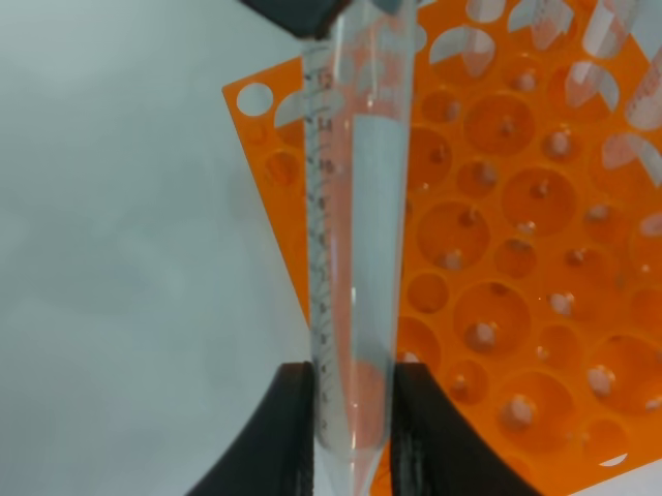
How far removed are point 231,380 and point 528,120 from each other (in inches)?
6.97

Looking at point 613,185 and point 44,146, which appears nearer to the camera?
point 613,185

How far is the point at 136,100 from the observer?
337 mm

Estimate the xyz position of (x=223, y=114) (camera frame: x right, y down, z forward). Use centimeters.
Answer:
(-5.5, -7.3, 33.1)

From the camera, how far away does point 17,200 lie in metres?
0.33

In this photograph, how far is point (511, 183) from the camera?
0.26 metres

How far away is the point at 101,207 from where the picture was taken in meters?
0.32

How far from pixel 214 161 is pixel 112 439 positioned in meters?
0.23

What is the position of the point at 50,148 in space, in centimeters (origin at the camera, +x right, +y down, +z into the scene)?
(-14.7, -5.5, 33.3)

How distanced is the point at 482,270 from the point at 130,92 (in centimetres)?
21.2

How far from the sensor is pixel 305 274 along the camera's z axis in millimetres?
253

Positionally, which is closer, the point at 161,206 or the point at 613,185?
the point at 613,185

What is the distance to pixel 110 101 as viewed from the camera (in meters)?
0.34

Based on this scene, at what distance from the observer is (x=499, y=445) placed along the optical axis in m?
0.23

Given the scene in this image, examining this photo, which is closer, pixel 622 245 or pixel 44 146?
pixel 622 245

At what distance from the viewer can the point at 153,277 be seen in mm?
310

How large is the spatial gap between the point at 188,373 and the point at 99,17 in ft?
0.68
